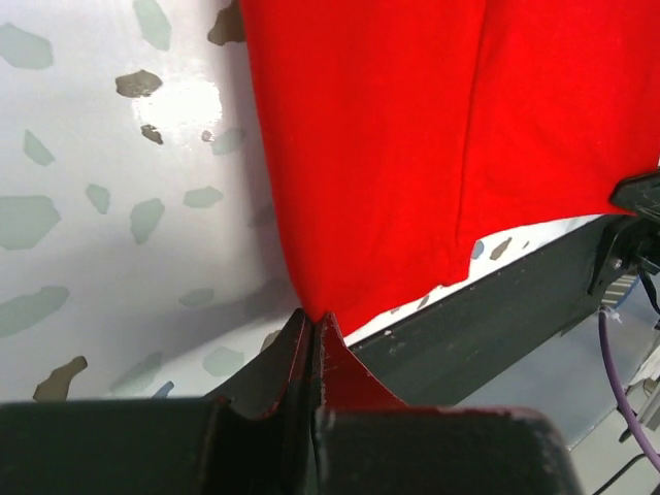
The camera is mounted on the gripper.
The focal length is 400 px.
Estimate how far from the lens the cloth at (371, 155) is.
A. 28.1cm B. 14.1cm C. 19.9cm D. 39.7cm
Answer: B
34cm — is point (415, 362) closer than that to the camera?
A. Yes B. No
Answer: A
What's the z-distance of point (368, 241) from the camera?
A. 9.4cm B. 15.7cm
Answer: B
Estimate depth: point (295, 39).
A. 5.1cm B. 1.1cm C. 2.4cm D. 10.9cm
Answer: D
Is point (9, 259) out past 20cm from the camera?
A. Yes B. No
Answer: B
